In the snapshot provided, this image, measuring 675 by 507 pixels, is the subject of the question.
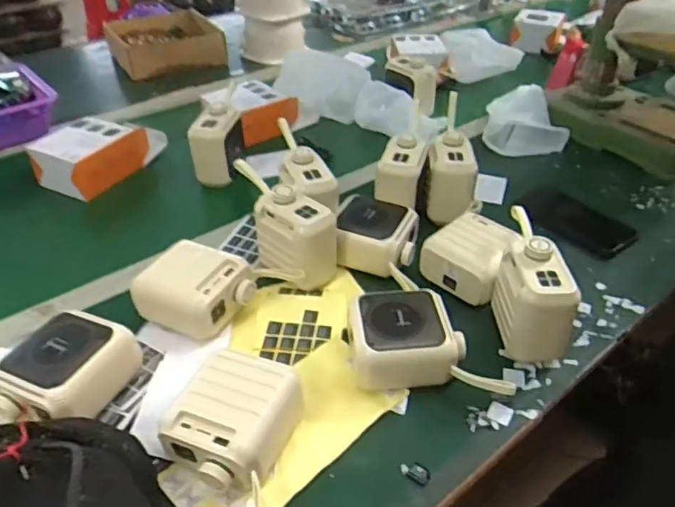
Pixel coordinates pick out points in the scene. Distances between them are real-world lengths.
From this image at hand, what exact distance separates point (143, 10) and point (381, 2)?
1.866 feet

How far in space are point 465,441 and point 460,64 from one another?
0.810 metres

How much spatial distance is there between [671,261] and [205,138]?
1.987ft

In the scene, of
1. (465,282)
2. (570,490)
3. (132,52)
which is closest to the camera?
(465,282)

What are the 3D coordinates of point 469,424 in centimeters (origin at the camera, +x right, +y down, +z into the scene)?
(11.5, 14.9, 48.2)

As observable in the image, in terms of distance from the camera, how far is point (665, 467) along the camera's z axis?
3.320ft

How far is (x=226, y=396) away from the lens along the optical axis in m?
0.444

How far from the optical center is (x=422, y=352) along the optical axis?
1.577 ft

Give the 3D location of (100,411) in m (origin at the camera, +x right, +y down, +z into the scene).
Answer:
(-0.202, 0.134, 0.479)

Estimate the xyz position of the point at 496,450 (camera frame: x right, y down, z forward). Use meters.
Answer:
(0.134, 0.166, 0.465)

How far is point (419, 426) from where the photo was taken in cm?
48.0

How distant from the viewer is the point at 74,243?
837mm

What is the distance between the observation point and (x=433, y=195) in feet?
2.260

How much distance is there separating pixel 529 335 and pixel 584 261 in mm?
203

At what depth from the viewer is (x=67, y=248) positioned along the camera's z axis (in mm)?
833

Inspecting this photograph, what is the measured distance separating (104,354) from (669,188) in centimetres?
75.0

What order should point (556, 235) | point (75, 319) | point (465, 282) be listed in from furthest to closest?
1. point (556, 235)
2. point (465, 282)
3. point (75, 319)

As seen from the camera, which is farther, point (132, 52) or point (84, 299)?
point (132, 52)

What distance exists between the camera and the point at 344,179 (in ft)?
2.717

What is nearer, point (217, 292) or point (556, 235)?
point (217, 292)

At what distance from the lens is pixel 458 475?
1.463 ft

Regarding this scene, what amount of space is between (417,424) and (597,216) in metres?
0.413

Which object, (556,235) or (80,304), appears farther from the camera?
(556,235)
